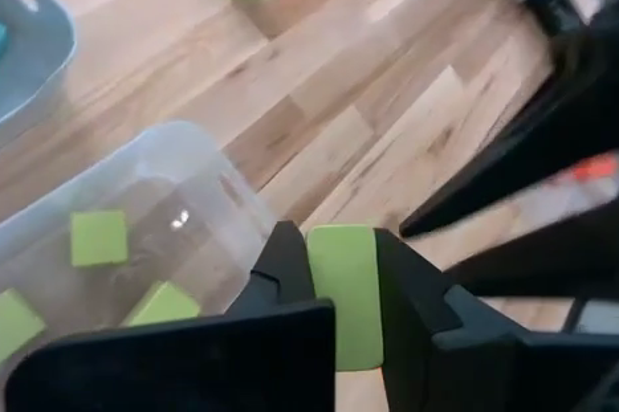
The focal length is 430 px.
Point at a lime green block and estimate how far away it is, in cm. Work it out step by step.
Location: (345, 293)
Endpoints: (340, 225), (350, 371)
Size in the image = √((350 - 340)² + (371 - 225)²) = 146 px
Physical size ≈ 3.0 cm
Distance = focal length × physical size / size in the image = 430 × 3.0 / 146 = 8.8 cm
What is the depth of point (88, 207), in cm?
28.3
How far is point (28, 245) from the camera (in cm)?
26.3
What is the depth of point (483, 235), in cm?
46.2
